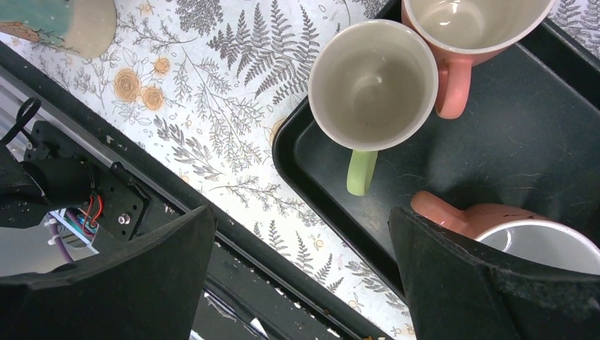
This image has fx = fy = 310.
Does the upright green-handled mug surpass 5 centimetres in width? (Y/N) Y
Tell me the distance from the viewpoint to the black tray. Measure in cm. 26.6 centimetres
Give me the depth of the upright green-handled mug. Measure in cm. 28.5 centimetres
Give the 3D distance separating the black tray near x=509, y=156 and the upright green-handled mug near x=373, y=84. Measure in cm. 13.6 centimetres
